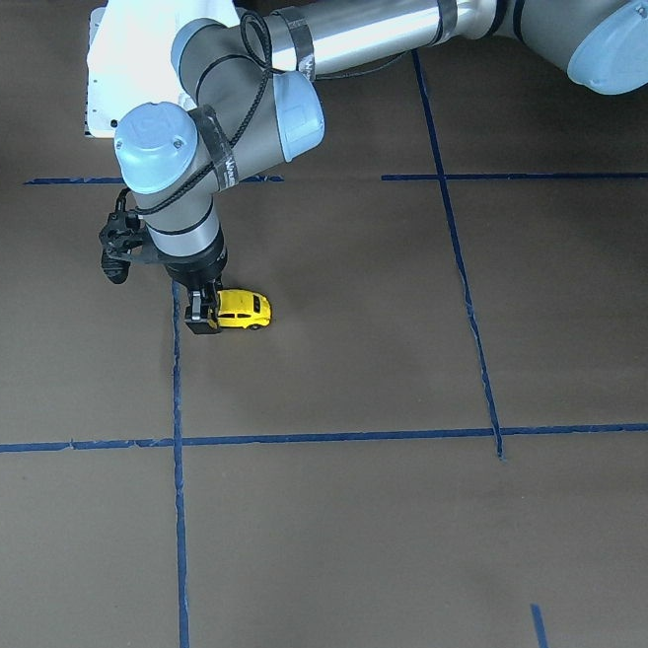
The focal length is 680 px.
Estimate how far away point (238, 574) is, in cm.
77.3
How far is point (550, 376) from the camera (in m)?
0.887
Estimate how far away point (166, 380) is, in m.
0.870
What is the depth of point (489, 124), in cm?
106.4
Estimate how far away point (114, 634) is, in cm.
74.2
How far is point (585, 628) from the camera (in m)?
0.762
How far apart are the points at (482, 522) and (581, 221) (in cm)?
49.4
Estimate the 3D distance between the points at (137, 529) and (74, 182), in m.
0.506
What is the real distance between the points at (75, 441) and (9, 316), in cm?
19.7
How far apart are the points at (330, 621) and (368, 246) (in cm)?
50.6
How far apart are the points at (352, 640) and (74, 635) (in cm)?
30.5
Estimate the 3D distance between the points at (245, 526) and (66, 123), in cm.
65.0
